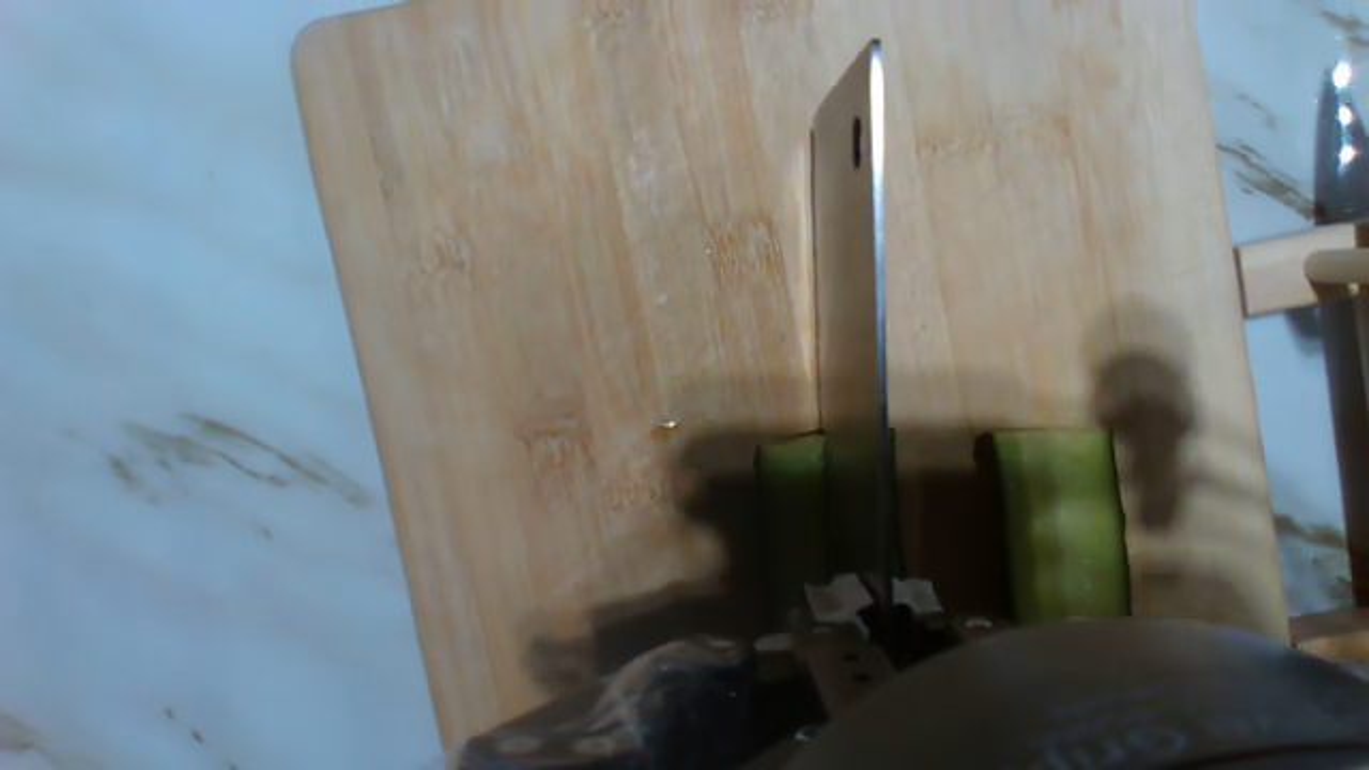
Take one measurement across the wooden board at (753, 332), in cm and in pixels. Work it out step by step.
Actual size ~ 23.4 cm
Endpoints: (365, 380), (1236, 273)
Size in pixels = sqrt((1236 - 365)**2 + (380 - 273)**2) = 878 px
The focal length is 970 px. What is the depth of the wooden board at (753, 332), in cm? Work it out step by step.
Distance from the camera = focal length * actual size / size in pixels = 970 * 23.4 / 878 = 25.9 cm
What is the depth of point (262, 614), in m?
0.28
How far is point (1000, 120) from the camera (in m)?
0.26
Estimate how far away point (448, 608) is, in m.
0.26
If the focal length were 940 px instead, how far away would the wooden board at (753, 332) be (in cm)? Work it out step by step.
Distance from the camera = focal length * actual size / size in pixels = 940 * 23.4 / 878 = 25.1 cm
